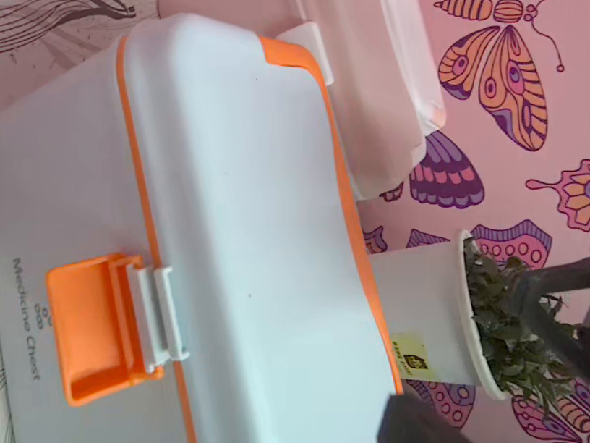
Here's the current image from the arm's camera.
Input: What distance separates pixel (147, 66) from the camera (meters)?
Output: 0.170 meters
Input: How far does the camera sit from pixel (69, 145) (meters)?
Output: 0.189 meters
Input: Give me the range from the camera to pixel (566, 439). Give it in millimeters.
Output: 766 millimeters
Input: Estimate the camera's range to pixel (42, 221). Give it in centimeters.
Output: 20.4 centimeters
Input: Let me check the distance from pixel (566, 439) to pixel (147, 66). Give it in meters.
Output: 0.758 meters
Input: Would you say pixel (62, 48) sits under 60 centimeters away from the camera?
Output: yep
